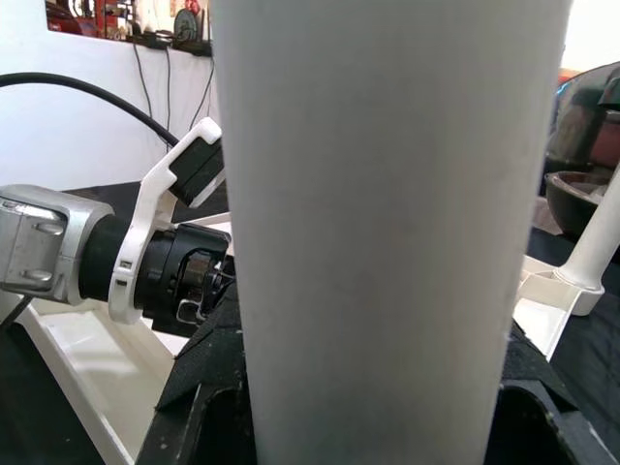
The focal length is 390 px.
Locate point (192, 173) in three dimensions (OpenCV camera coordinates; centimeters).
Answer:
(-5.4, -2.6, 18.0)

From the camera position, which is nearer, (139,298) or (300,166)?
(300,166)

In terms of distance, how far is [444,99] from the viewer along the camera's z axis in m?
0.044

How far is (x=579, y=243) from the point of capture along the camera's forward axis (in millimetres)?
467

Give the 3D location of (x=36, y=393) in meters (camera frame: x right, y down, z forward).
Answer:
(-0.176, 0.105, 0.253)

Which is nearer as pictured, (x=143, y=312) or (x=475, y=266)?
(x=475, y=266)

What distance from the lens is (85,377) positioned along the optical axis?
0.261m

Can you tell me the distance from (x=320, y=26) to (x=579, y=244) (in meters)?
0.532

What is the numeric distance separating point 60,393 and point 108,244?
139 mm

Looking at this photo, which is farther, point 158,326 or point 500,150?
point 158,326

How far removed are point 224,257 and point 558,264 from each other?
1.792 ft

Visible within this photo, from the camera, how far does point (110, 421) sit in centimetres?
23.5

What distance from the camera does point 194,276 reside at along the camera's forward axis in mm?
190

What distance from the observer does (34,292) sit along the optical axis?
0.193m

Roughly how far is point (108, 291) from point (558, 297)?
18.52 inches

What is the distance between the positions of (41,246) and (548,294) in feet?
1.622

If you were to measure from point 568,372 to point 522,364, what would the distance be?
0.367 m

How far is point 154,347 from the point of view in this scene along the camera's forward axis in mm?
279

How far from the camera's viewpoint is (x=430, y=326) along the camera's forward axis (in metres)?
0.053

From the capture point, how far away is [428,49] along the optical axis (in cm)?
4.2

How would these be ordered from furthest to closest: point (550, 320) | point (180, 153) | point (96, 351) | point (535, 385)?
point (550, 320), point (96, 351), point (180, 153), point (535, 385)

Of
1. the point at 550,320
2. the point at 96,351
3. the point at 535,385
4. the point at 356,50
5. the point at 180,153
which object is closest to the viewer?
the point at 356,50

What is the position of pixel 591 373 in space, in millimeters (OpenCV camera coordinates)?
(260, 132, 365)
